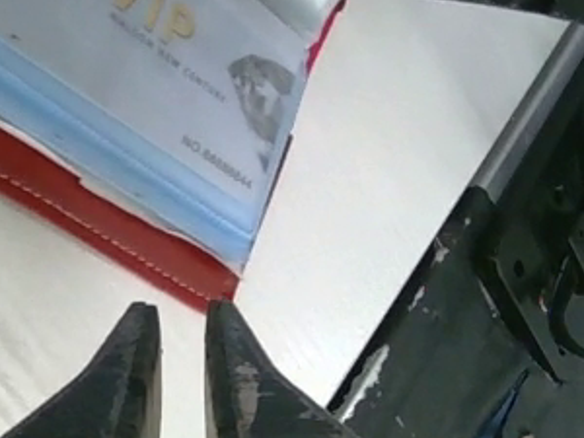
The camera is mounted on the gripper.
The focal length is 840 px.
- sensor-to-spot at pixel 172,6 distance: 21 centimetres
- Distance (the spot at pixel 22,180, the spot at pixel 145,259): 4 centimetres
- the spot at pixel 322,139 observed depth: 26 centimetres
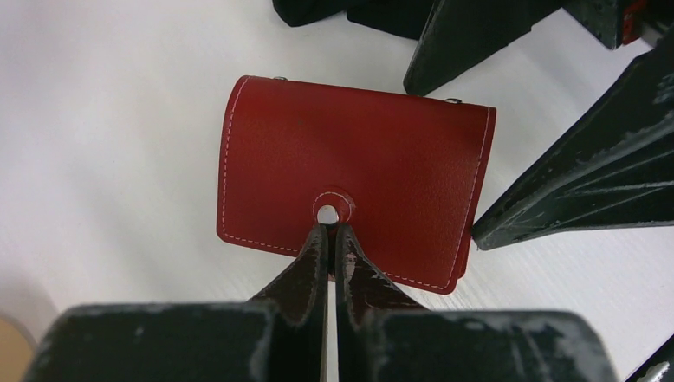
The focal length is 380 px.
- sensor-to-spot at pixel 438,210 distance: 14 centimetres
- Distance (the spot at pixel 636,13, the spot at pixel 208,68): 20 centimetres
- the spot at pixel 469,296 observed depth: 19 centimetres
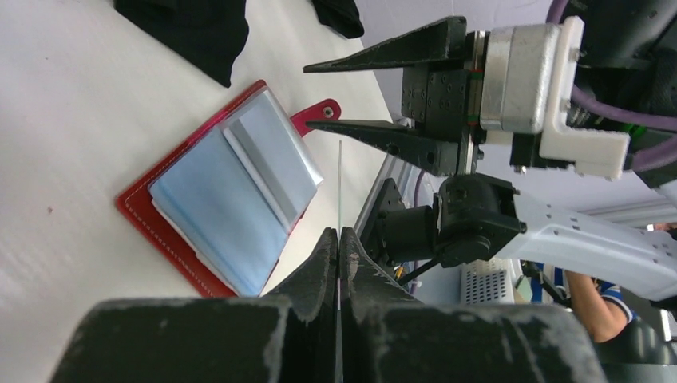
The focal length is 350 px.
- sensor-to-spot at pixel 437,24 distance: 18 centimetres
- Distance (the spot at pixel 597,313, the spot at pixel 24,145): 149 centimetres
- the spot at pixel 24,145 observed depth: 14 centimetres
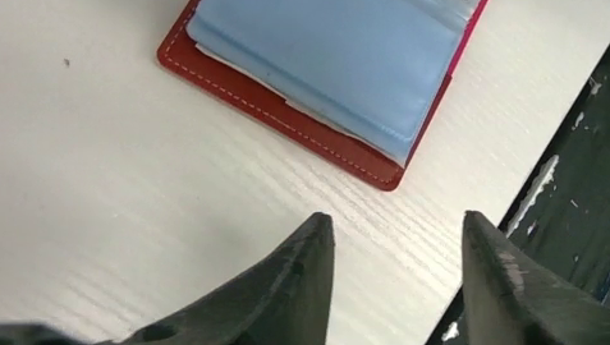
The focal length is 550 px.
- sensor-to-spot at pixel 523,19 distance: 24 centimetres
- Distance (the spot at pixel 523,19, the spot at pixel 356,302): 15 centimetres
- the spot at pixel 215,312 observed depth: 9 centimetres
